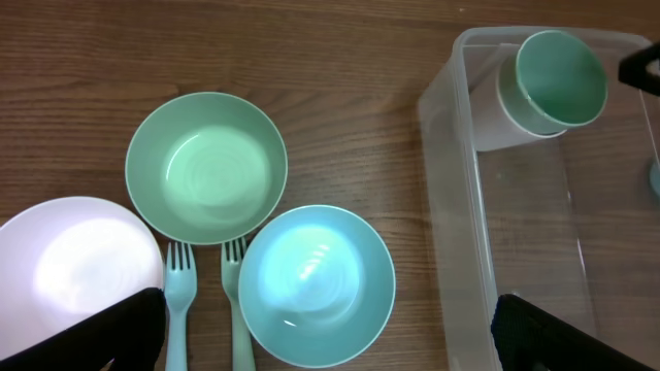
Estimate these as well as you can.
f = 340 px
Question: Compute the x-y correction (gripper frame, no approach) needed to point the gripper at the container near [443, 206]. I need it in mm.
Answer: right 100, down 73

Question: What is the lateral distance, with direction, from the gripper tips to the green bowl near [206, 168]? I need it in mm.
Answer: left 110

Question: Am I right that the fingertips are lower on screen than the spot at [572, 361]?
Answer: no

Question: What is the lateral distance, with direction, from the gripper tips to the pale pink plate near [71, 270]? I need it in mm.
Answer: left 207

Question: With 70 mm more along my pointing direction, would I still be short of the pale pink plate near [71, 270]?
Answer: yes

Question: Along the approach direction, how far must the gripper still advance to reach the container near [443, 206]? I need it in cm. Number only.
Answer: 18.6

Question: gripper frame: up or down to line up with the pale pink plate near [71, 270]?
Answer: down

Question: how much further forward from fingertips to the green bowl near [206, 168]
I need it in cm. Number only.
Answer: 20.4

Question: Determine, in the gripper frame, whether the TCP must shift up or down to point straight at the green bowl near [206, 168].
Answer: down

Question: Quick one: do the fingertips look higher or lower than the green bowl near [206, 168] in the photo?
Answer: lower

